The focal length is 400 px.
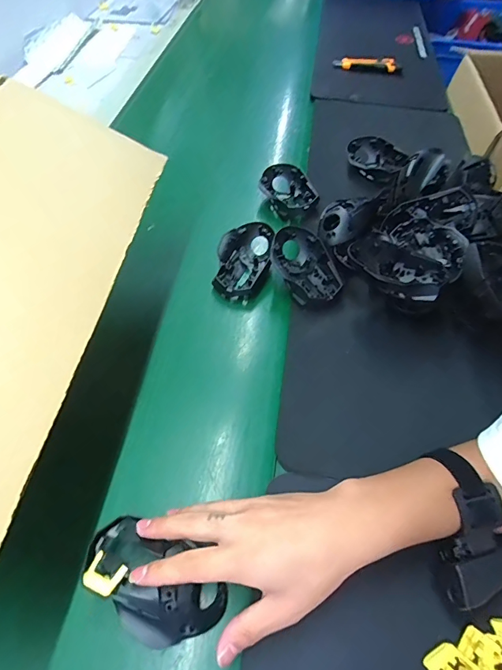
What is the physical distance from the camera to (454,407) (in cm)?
42.6

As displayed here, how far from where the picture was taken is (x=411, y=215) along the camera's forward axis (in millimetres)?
552

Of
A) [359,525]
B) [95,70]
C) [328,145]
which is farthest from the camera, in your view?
[95,70]

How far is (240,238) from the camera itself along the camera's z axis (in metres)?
0.551

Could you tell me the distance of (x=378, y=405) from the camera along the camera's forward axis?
16.70 inches

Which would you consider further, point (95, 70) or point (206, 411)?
point (95, 70)

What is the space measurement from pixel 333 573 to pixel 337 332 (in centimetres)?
26.4

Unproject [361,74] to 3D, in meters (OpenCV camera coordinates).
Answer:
(0.263, -0.618, 0.949)

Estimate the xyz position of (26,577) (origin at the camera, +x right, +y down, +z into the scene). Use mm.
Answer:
(-198, 213, 351)

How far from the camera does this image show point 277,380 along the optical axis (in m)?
0.449

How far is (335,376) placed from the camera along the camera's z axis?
0.443m

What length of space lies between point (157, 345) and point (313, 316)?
197mm

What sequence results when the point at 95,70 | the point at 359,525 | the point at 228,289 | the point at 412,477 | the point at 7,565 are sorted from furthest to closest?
the point at 95,70 > the point at 228,289 > the point at 7,565 > the point at 412,477 > the point at 359,525

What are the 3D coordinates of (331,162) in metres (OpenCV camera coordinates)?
(0.140, -0.301, 0.696)

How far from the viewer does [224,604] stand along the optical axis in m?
0.321

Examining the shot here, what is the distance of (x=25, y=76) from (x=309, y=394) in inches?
39.24

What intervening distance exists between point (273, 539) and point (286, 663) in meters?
0.109

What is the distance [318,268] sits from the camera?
53.1cm

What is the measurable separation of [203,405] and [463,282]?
31.9cm

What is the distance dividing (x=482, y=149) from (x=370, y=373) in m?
0.627

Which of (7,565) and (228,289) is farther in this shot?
(228,289)

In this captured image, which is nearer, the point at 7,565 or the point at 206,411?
the point at 7,565

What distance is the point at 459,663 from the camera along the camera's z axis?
11.82 inches
